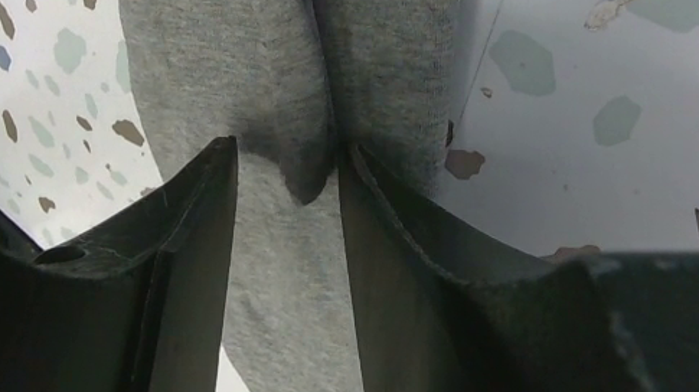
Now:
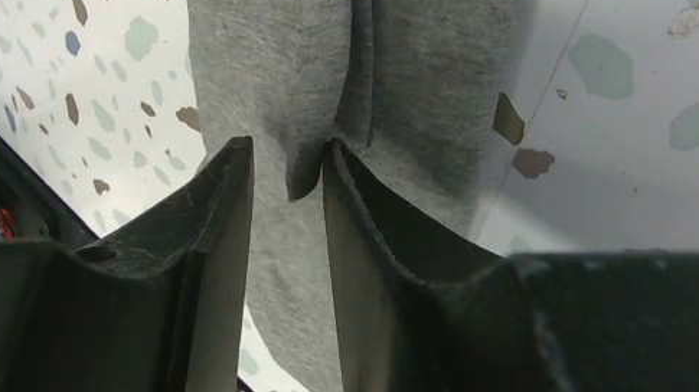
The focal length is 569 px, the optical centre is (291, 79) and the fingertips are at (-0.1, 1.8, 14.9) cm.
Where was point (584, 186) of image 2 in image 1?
[516, 186]
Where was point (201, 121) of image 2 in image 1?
[142, 134]
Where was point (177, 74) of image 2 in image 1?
[109, 86]
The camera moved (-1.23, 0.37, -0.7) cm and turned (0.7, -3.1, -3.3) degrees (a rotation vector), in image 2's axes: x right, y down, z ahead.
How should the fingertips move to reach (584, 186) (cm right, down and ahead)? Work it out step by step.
Same point in image 1: (516, 186)
Lens distortion: small
Without the rotation = (516, 186) rotated by (-0.7, 3.1, 3.3) degrees = (546, 210)
Disparity in x = 546 - 584 = -38 px
Pixels from centre = 546 - 291 = 255 px
Depth = (focal length * move right - pixels from centre * move ahead) / disparity = (569 * (-1.23) - 255 * (-0.7)) / (-38) = (-699.87 - (-178.5)) / (-38) = -521.37 / (-38) = 13.7 cm
Right of the camera = (x - centre x) * depth / focal length = (584 - 291) * 13.7 / 569 = 7.1 cm
Down from the camera = (y - centre y) * depth / focal length = (186 - 79) * 13.7 / 569 = 2.6 cm
Offset = (right, down, depth) - fingertips = (7.1, 2.6, 13.7) - (-0.1, 1.8, 14.9) = (7.2, 0.8, -1.2) cm
Would closing now pinch that exact spot? no
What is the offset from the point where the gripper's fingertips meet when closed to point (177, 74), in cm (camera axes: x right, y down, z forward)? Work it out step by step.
Same point in image 1: (109, 86)
Lens distortion: small
Without the rotation = (109, 86) rotated by (-0.7, 3.1, 3.3) degrees = (142, 83)
Disparity in x = 142 - 177 = -35 px
Pixels from centre = 142 - 291 = -149 px
Depth = (focal length * move right - pixels from centre * move ahead) / disparity = (569 * (-1.23) - (-149) * (-0.7)) / (-35) = (-699.87 - 104.3) / (-35) = -804.17 / (-35) = 23.0 cm
Right of the camera = (x - centre x) * depth / focal length = (177 - 291) * 23.0 / 569 = -4.6 cm
Down from the camera = (y - centre y) * depth / focal length = (74 - 79) * 23.0 / 569 = -0.2 cm
Offset = (right, down, depth) - fingertips = (-4.6, -0.2, 23.0) - (-0.1, 1.8, 14.9) = (-4.5, -2.0, 8.1) cm
Would closing now pinch that exact spot? no
